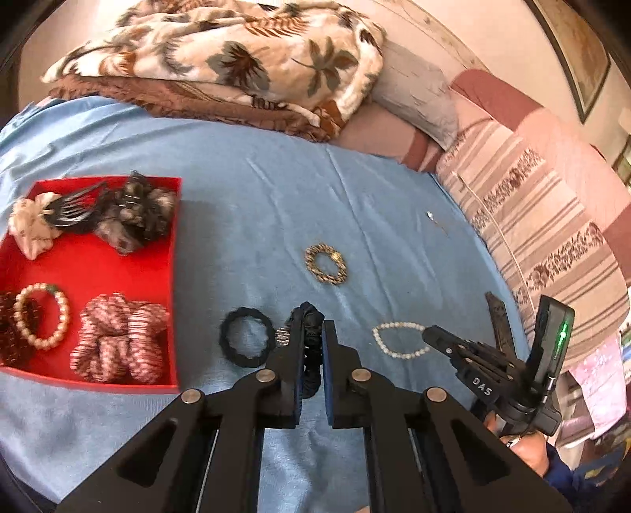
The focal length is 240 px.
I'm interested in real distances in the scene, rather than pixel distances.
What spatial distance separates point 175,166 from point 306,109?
346 millimetres

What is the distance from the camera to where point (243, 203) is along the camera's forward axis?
315 mm

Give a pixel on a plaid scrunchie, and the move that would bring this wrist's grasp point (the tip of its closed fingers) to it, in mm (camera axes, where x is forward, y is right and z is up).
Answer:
(120, 343), offset (-5, -138, -22)

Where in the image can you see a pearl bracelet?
[42, 316]

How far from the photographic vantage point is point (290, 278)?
27.4cm

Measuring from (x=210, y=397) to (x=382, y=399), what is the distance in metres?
0.057

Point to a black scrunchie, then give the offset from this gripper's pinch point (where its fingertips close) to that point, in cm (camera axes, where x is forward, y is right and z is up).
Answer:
(310,328), offset (-1.3, -0.1, 0.3)

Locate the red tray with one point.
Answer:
(169, 251)

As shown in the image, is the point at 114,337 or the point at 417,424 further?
the point at 114,337

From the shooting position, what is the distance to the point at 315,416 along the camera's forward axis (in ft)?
0.611

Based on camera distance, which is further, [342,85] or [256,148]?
[342,85]

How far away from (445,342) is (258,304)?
0.194m

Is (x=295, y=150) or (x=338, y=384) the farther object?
(x=295, y=150)

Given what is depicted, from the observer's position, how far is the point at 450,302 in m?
0.368

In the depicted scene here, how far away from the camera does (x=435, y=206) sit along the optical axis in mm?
593

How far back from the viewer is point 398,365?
10.06 inches

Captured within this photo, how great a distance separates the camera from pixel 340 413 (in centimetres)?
6.5

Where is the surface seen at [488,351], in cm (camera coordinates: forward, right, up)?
(20.1, 19.1, -9.4)

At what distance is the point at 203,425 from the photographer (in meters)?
0.059

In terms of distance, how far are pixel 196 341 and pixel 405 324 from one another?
25.2 cm

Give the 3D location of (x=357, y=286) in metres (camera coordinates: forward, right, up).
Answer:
(0.309, 0.057, -0.028)
